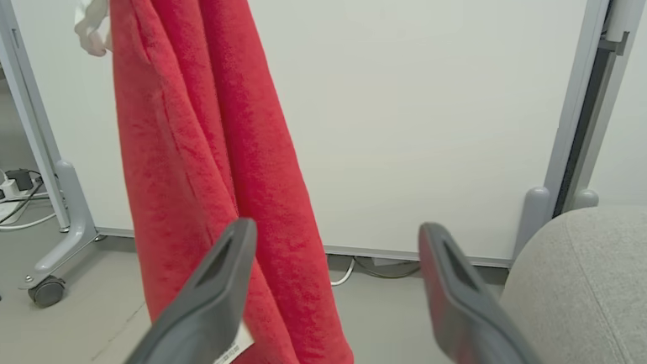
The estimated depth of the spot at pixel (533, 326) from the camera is 37.8 cm.
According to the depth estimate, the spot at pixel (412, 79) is 67.2 cm from the camera.
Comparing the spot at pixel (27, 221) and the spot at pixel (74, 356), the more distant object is the spot at pixel (27, 221).
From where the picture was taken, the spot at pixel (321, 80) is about 70.2 cm away.
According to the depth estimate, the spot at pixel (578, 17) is 58.6 cm from the camera.
